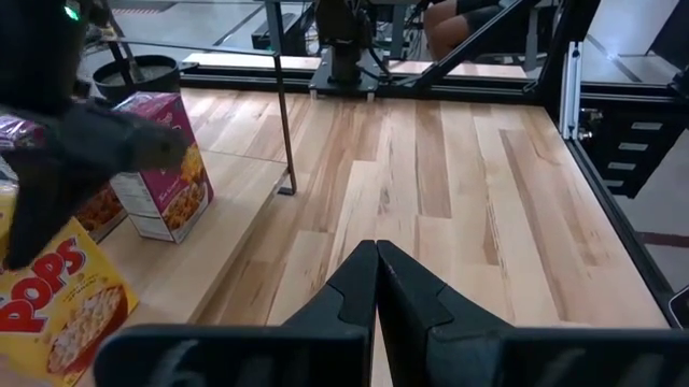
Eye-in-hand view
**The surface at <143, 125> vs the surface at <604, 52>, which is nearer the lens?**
The surface at <143, 125>, I think.

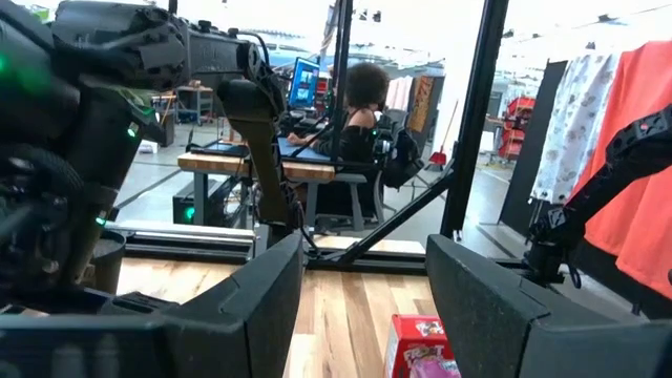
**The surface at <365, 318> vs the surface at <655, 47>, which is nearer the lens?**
The surface at <365, 318>, I think.

